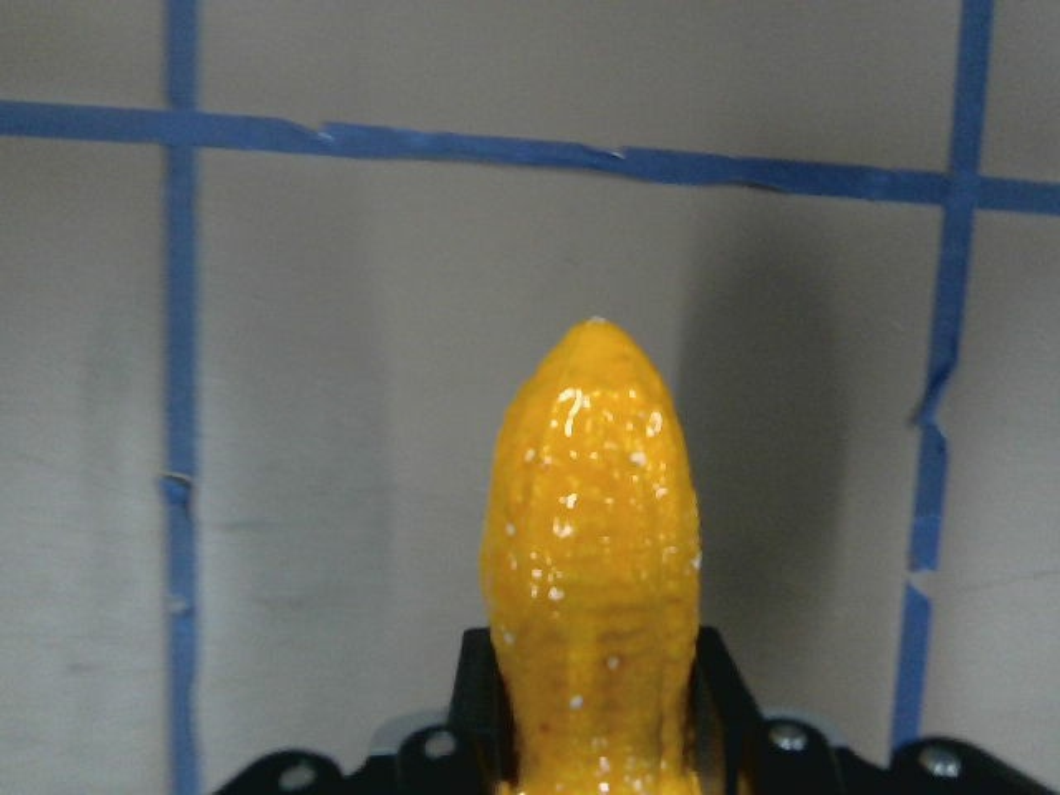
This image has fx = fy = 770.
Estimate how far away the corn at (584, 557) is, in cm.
14.8
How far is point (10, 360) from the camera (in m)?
0.232
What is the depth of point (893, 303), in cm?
23.7
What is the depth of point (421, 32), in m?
0.223
